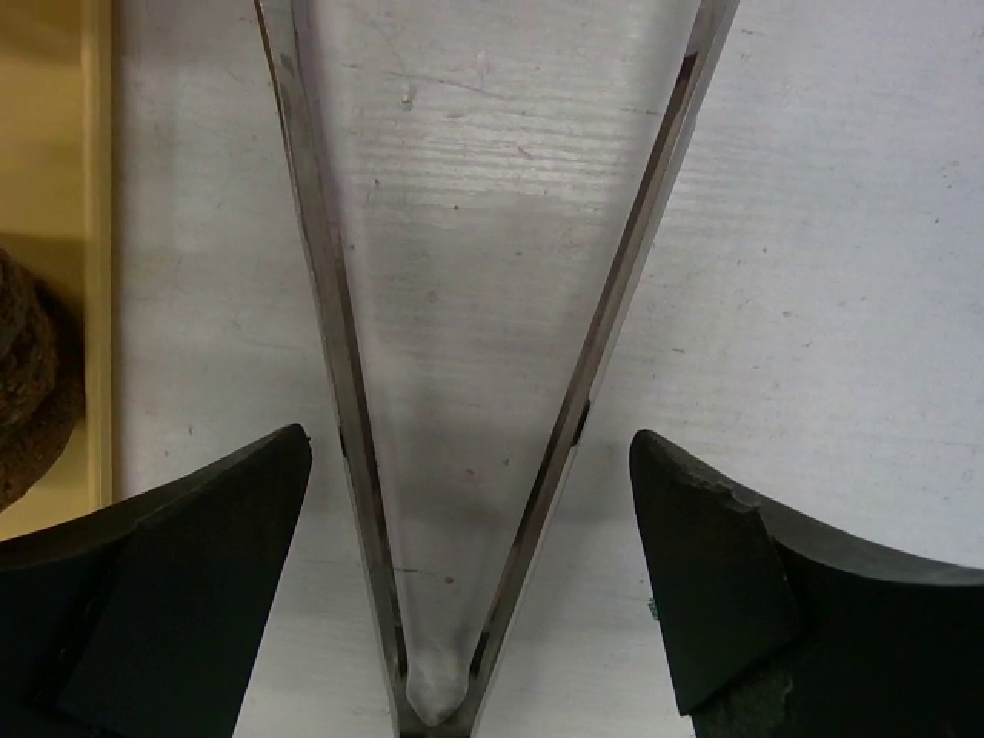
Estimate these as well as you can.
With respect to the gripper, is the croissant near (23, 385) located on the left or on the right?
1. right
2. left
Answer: 2
